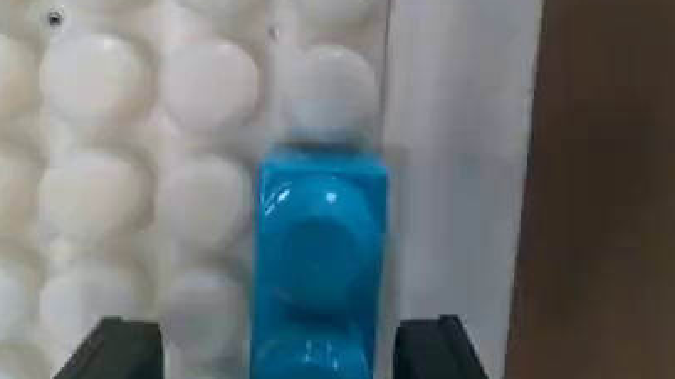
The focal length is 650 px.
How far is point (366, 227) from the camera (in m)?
0.140
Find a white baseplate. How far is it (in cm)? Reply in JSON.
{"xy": [36, 25], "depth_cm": 17.7}
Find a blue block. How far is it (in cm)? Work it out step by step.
Location: (314, 295)
Opposite edges: (250, 333), (374, 340)
Apparent span = sqrt((374 - 250)^2 + (340 - 333)^2) = 124 px
True span: about 2.9 cm
Depth = focal length * true span / apparent span = 650 * 2.9 / 124 = 15.2 cm
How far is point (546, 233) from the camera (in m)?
0.206
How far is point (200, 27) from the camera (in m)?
0.174
